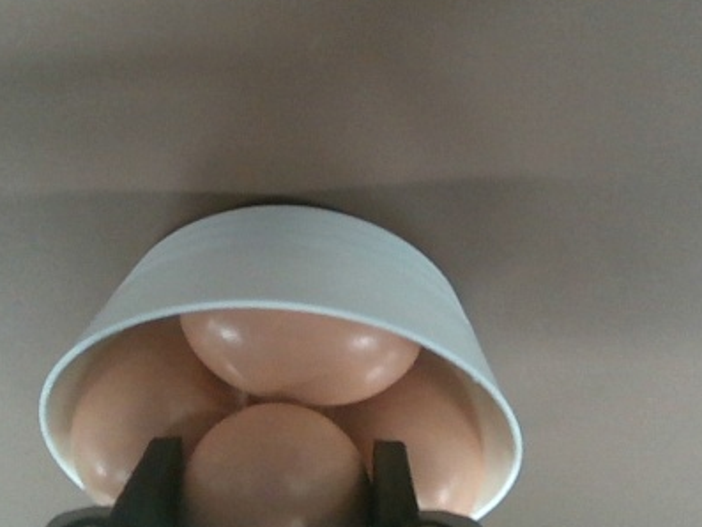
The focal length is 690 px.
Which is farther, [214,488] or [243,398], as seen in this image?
[243,398]

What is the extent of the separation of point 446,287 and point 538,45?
0.065 m

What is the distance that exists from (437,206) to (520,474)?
0.461 ft

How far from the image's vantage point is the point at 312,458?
0.145 m

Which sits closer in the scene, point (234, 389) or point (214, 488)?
point (214, 488)

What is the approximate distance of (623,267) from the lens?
0.618 ft

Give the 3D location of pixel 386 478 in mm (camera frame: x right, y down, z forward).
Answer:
(7, 43, 140)

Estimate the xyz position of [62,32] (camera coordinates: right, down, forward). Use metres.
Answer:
(-0.062, -0.049, 0.141)

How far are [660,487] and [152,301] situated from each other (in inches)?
8.70

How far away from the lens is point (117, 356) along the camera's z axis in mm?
169

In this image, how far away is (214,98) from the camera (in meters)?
0.152

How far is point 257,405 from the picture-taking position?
0.154 metres

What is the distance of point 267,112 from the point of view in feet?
0.508

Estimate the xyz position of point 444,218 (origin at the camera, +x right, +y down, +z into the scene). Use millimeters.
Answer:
(24, -12, 176)

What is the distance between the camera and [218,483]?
0.141m

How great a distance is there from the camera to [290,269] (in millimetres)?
142

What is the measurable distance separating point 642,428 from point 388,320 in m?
0.149

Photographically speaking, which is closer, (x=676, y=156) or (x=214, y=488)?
(x=214, y=488)

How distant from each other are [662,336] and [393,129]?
111mm

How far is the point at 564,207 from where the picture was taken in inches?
6.83

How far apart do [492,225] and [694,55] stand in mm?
60
